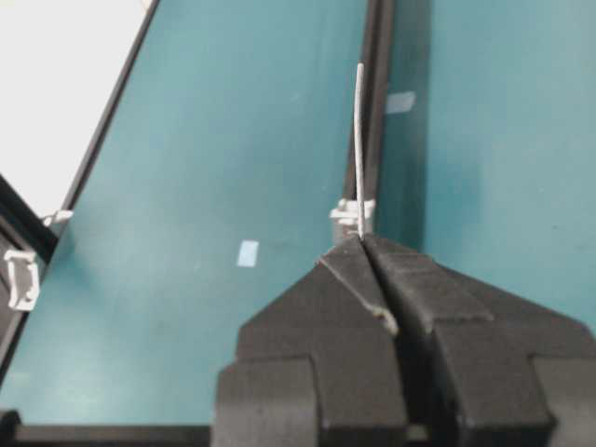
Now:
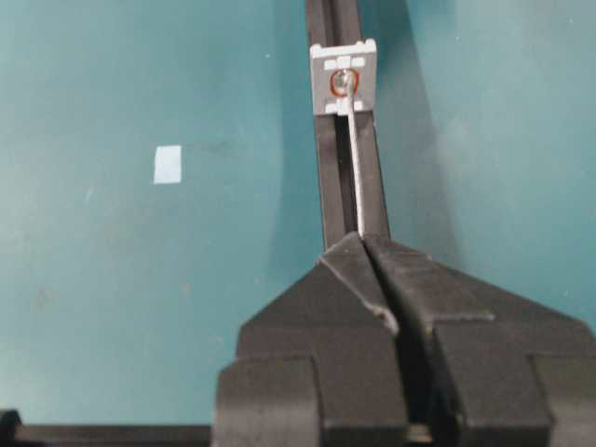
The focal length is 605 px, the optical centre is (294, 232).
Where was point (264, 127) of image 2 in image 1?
[312, 237]
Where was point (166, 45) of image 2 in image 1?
[260, 169]
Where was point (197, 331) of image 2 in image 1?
hidden
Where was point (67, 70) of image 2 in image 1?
[195, 178]
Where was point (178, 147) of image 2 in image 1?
[256, 243]
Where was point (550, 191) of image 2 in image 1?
hidden
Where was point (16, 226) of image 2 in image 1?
[149, 280]
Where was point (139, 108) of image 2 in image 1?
[235, 212]
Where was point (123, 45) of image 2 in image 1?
[233, 165]
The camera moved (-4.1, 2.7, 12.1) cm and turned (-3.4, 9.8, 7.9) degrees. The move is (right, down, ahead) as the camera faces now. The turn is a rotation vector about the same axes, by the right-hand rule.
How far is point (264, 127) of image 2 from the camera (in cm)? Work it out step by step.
Match in image 1: (312, 237)
Lens distortion: small
Corrected for the turn = (312, 237) rotated by (3.4, -9.8, -7.9) degrees = (206, 206)
Shift in y = 206 − 127 = 79 px
Pixels from centre = 206 − 232 = -26 px
Depth = (focal length × move down − pixels from centre × move ahead) ÷ shift = (605 × 2.7 − (-26) × 12.1) ÷ 79 = (1633.5 − (-314.6)) ÷ 79 = 1948.1 ÷ 79 = 24.7 cm
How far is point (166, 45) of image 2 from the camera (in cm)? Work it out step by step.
Match in image 1: (260, 169)
Lens distortion: small
Corrected for the turn = (260, 169) rotated by (3.4, -9.8, -7.9) degrees = (142, 143)
Shift in y = 143 − 45 = 98 px
Pixels from centre = 143 − 232 = -89 px
Depth = (focal length × move down − pixels from centre × move ahead) ÷ shift = (605 × 2.7 − (-89) × 12.1) ÷ 98 = (1633.5 − (-1076.9)) ÷ 98 = 2710.4 ÷ 98 = 27.7 cm
